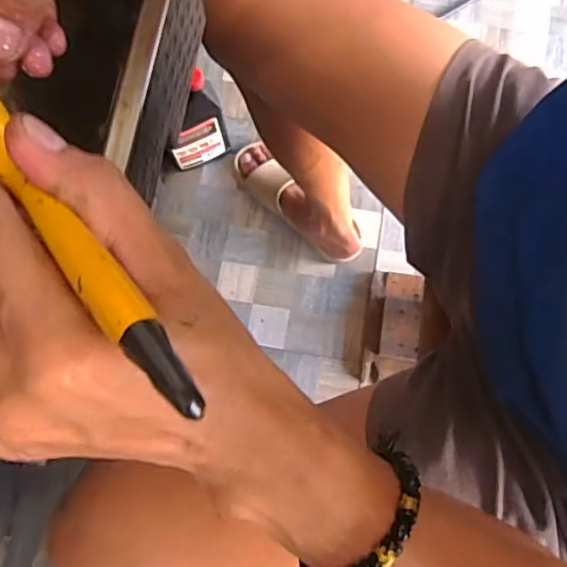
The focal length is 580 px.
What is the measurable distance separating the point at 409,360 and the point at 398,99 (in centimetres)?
55.9

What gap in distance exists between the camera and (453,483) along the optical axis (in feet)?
1.407

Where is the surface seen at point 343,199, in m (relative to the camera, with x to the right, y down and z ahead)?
(0.090, -0.127, 0.831)

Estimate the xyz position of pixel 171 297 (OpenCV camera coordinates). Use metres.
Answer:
(-0.037, 0.003, 0.198)

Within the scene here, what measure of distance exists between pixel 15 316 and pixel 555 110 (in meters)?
0.373

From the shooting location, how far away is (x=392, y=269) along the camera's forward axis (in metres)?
1.025

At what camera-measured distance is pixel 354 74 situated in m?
0.514

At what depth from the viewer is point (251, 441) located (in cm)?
22.2

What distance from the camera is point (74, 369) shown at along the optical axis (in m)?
0.171

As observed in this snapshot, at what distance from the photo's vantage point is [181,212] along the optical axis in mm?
1049

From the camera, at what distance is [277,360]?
103.2 cm

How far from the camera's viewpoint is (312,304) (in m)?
1.022

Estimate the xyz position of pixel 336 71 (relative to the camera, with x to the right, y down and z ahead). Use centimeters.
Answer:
(4.9, -19.6, 51.7)

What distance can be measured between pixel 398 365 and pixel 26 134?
2.824 feet

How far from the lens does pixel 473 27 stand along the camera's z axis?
1.098 m
